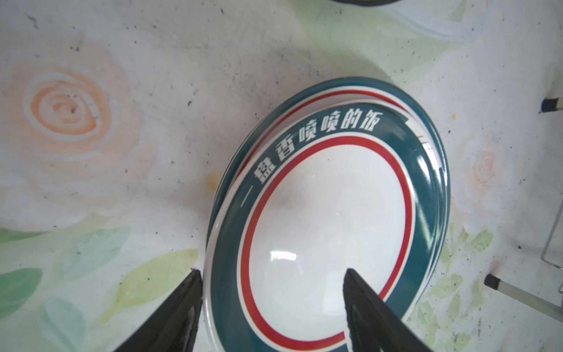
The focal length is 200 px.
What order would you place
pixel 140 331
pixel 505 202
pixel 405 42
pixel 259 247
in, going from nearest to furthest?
pixel 140 331 → pixel 259 247 → pixel 405 42 → pixel 505 202

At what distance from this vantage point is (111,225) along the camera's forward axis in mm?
116

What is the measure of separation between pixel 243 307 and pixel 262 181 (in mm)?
70

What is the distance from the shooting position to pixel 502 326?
0.306 metres

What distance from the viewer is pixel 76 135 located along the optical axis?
4.13 inches

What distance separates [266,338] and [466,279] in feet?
0.935

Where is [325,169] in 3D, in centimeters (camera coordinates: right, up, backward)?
(3.4, 0.0, -13.1)

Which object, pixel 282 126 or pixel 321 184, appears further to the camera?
pixel 321 184

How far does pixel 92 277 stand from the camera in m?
0.117

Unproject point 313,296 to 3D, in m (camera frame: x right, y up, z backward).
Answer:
(0.029, -0.086, -0.144)

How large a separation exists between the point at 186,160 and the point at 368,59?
0.156m

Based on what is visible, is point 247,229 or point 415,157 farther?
point 415,157

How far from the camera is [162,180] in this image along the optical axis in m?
0.121

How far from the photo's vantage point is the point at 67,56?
3.91 inches

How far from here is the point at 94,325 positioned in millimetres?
121

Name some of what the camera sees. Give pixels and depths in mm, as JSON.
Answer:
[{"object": "rubber-tipped rack leg", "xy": [493, 280], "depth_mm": 268}]

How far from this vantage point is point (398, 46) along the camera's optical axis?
0.547 feet

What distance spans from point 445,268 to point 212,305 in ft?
0.903
